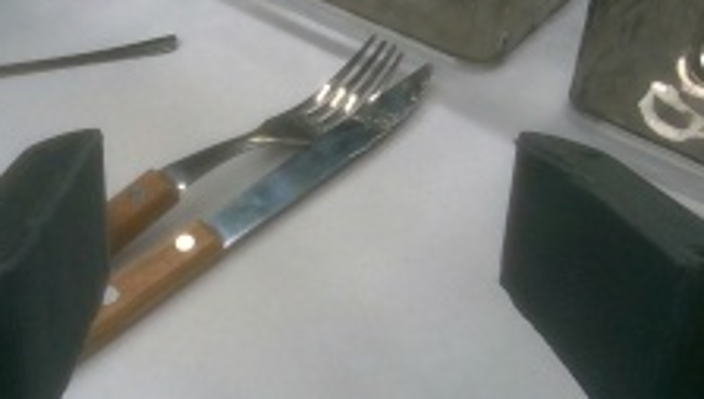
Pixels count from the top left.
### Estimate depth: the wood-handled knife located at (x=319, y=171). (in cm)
22.9 centimetres

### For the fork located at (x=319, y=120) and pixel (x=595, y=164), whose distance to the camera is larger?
the fork located at (x=319, y=120)

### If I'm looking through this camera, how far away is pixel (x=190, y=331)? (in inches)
7.7 inches

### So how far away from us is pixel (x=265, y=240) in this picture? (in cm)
21.7 centimetres

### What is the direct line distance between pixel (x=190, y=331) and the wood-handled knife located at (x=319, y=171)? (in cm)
6.8 centimetres

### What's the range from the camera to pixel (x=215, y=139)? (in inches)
9.7 inches

